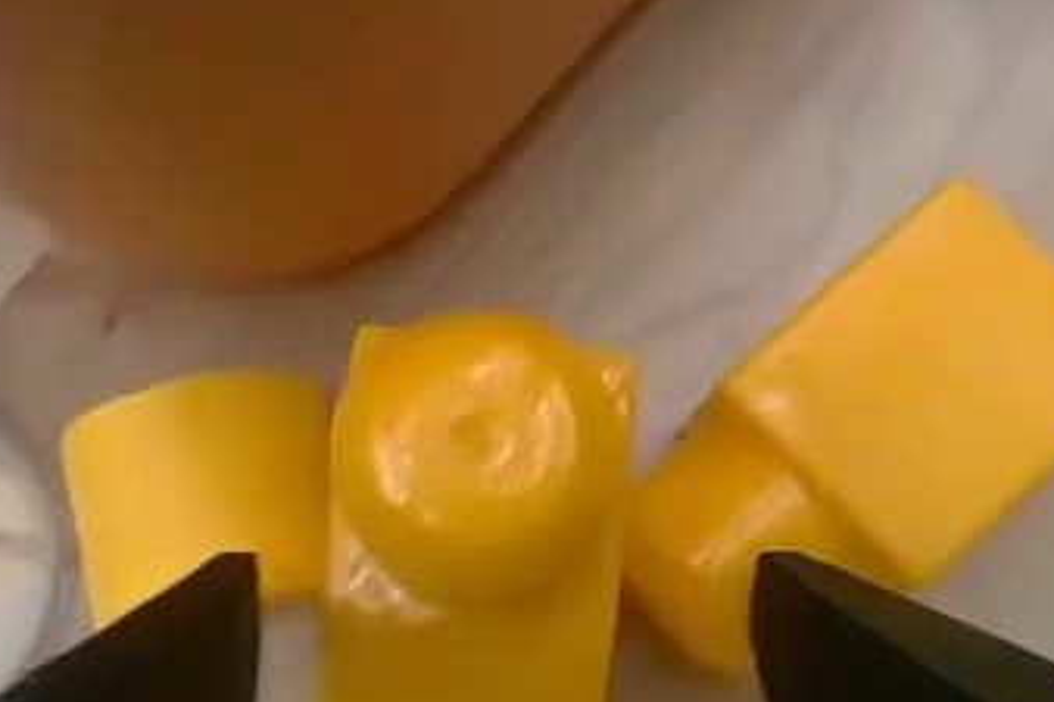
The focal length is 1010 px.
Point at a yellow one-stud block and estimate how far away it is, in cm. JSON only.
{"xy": [475, 616], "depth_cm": 10.0}
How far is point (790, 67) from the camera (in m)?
0.151
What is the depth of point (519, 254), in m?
0.150
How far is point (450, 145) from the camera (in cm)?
12.4
